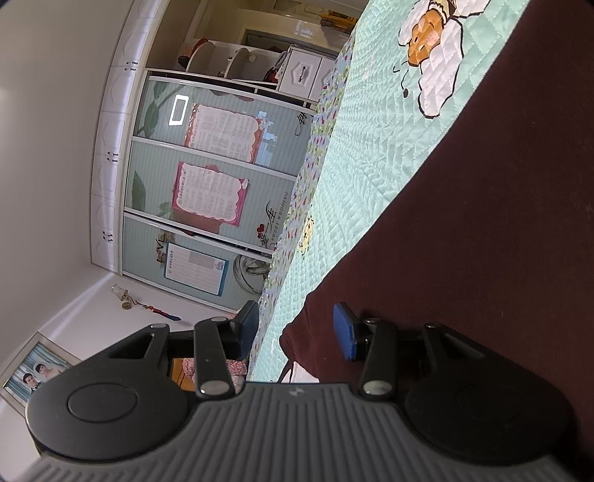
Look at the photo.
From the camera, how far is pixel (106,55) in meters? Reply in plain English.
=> 1.55 m.
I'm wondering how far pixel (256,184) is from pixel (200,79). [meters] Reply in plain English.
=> Close to 1.02 m.
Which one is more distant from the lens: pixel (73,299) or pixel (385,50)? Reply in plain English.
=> That's pixel (73,299).
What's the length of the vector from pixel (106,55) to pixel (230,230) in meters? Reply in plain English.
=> About 2.05 m, straight-line.
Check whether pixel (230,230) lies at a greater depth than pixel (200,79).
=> yes
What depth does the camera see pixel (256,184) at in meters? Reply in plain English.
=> The depth is 2.18 m.
